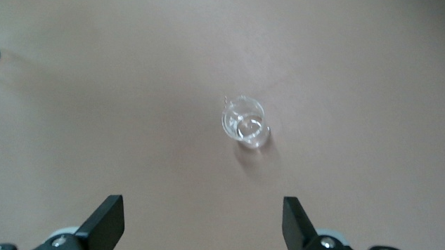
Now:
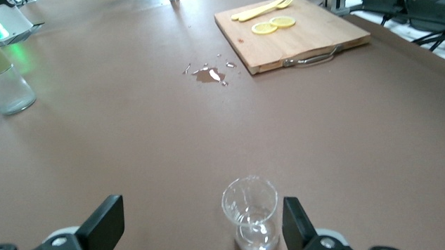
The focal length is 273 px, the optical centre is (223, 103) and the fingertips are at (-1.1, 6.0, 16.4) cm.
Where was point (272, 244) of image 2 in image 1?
[265, 137]
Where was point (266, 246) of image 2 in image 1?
[261, 140]
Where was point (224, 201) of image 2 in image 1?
[224, 123]
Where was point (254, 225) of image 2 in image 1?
[249, 127]
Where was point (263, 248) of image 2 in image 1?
[259, 142]
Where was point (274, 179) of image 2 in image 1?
[257, 83]
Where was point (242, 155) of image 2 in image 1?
[225, 66]
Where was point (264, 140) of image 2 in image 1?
[241, 45]
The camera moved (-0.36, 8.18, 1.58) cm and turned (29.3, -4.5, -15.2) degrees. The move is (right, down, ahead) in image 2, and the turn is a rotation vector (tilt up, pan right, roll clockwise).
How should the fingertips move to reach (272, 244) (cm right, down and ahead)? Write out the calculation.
Match in image 1: (265, 137)
Lens distortion: small
Corrected for the turn = (265, 137) rotated by (-29.3, 4.5, 15.2) degrees = (265, 322)
Disparity in y = 322 - 244 = 78 px
Pixels from centre = 322 - 103 = 219 px
Depth = (focal length * move down - pixels from centre * move ahead) / disparity = (273 * 8.18 - 219 * 1.58) / 78 = (2233.14 - 346.02) / 78 = 1887.12 / 78 = 24.2 cm
Right of the camera: about 4.3 cm
Down from the camera: about 12.7 cm
Offset = (right, down, depth) - fingertips = (4.3, 12.7, 24.2) - (-1.1, 6.0, 16.4) = (5.4, 6.7, 7.8) cm
Between the fingers? no
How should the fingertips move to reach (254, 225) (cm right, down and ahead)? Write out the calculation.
Match in image 1: (249, 127)
Lens distortion: small
Corrected for the turn = (249, 127) rotated by (-29.3, 4.5, 15.2) degrees = (249, 300)
Disparity in y = 300 - 225 = 75 px
Pixels from centre = 300 - 103 = 197 px
Depth = (focal length * move down - pixels from centre * move ahead) / disparity = (273 * 8.18 - 197 * 1.58) / 75 = (2233.14 - 311.26) / 75 = 1921.88 / 75 = 25.6 cm
Right of the camera = (x - centre x) * depth / focal length = (254 - 223) * 25.6 / 273 = 2.9 cm
Down from the camera = (y - centre y) * depth / focal length = (225 - 103) * 25.6 / 273 = 11.4 cm
Offset = (right, down, depth) - fingertips = (2.9, 11.4, 25.6) - (-1.1, 6.0, 16.4) = (4.0, 5.4, 9.2) cm
Between the fingers? no
